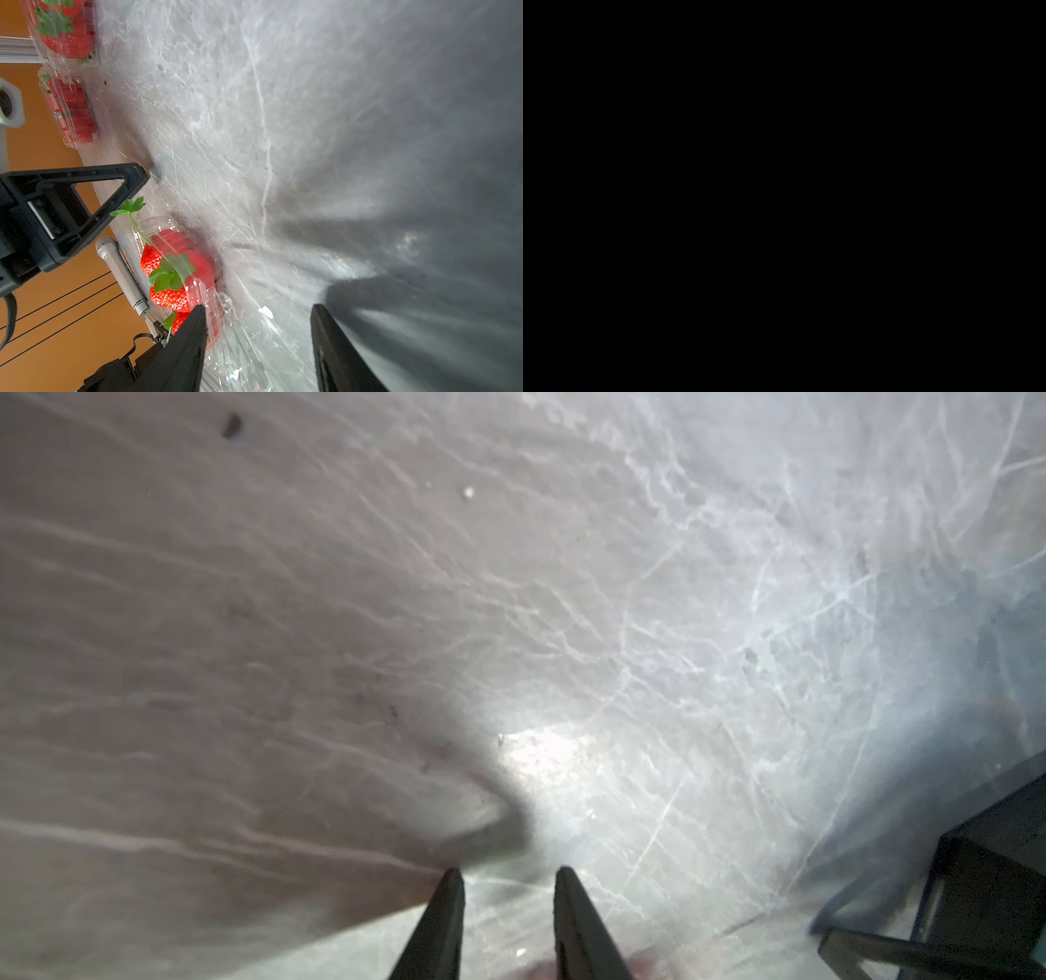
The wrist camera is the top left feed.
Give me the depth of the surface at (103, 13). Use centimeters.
I'd say 17.3 cm.

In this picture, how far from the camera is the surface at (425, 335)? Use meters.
The camera is 0.072 m from the surface at (425, 335).

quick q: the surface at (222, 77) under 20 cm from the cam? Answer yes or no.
yes

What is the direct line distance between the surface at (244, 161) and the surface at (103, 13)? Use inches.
My estimate is 7.2 in.

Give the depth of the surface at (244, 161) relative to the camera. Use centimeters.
Roughly 10.7 cm from the viewpoint.

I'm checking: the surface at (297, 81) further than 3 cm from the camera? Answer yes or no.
yes

